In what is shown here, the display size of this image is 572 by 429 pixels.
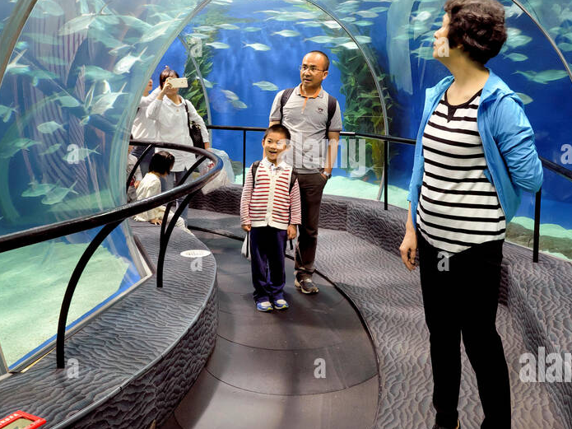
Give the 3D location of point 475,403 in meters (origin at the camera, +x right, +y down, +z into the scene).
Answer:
(1.01, 1.00, 2.97)

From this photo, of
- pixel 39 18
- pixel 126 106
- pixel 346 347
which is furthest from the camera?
pixel 126 106

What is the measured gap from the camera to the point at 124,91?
4785 mm

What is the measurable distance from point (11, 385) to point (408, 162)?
10.6 m

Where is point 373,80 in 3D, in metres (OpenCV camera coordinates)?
(1.96, -3.01, 12.41)

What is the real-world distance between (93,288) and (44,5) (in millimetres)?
1799

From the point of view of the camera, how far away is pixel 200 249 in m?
5.48

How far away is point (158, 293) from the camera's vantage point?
4.06 m

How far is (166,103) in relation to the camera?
684 cm

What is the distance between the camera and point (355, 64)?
1324 centimetres

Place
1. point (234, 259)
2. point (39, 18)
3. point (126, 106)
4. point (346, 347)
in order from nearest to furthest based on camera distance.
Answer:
point (39, 18) < point (346, 347) < point (126, 106) < point (234, 259)

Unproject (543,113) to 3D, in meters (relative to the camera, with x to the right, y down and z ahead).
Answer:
(4.54, -1.78, 9.60)

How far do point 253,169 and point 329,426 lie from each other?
80.3 inches

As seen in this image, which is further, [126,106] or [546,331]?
[126,106]

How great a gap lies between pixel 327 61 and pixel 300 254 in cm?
180

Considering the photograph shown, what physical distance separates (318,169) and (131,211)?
1973 mm

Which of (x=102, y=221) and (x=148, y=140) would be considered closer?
(x=102, y=221)

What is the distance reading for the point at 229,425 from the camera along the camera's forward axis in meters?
3.15

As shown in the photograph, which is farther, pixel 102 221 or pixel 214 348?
pixel 214 348

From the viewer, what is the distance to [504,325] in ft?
12.9

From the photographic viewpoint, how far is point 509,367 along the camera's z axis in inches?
135

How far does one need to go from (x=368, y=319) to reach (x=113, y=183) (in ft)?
8.02

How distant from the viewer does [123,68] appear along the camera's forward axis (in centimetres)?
464
